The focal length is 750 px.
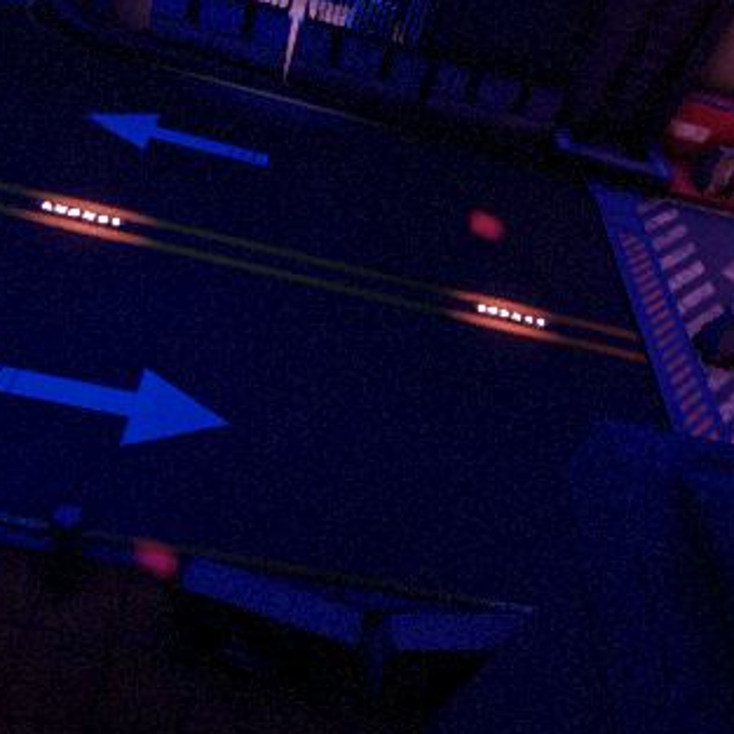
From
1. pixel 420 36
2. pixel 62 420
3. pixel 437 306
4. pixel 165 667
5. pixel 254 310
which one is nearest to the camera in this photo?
pixel 165 667

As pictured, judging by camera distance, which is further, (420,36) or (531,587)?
(420,36)

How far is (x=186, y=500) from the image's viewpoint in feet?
24.8

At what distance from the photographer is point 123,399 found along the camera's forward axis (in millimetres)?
8199

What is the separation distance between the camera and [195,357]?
29.3 ft

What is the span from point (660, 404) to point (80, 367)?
775 centimetres

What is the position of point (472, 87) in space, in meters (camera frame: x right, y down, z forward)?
(1.97, -5.28, 14.31)

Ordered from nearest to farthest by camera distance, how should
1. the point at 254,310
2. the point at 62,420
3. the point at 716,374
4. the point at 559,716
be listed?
the point at 559,716 < the point at 62,420 < the point at 254,310 < the point at 716,374

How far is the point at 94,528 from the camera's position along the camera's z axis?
708 cm

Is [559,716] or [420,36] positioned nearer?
[559,716]

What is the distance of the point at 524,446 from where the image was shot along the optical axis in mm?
9424

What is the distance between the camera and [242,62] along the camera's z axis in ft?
45.7

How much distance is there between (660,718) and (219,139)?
11267 millimetres

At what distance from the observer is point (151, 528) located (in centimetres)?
725

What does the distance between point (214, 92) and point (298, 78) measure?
1680mm

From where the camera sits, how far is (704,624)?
308 cm

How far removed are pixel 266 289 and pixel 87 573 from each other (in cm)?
468

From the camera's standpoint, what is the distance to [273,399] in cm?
880

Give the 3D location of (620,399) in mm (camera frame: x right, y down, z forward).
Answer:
(3505, 461, 10569)

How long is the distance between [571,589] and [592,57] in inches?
508

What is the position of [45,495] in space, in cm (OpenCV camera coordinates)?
(-312, 125, 717)

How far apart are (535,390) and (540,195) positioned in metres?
5.20

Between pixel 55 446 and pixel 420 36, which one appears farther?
pixel 420 36
